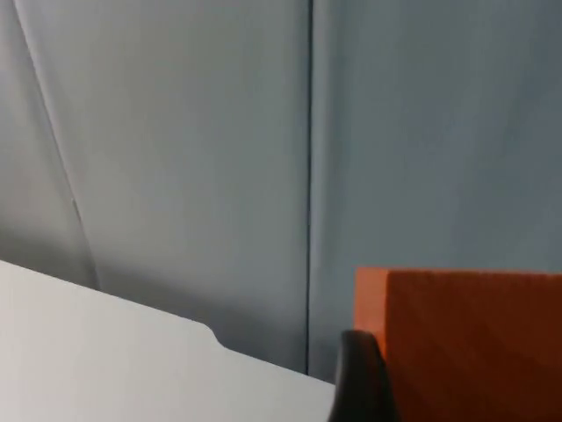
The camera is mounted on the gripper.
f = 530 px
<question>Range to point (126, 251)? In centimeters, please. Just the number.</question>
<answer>86.8</answer>
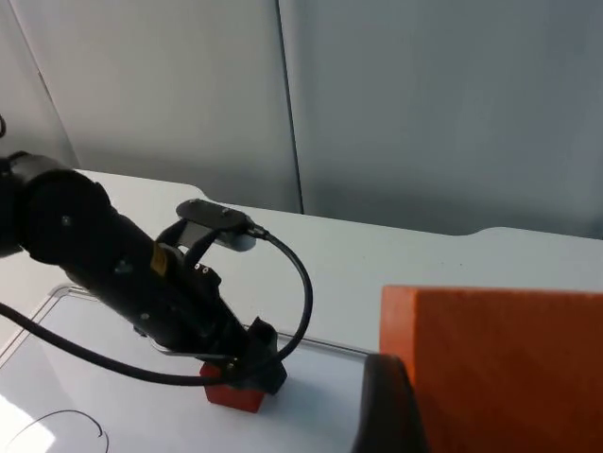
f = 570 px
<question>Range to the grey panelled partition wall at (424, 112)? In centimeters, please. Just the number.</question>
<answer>68.4</answer>
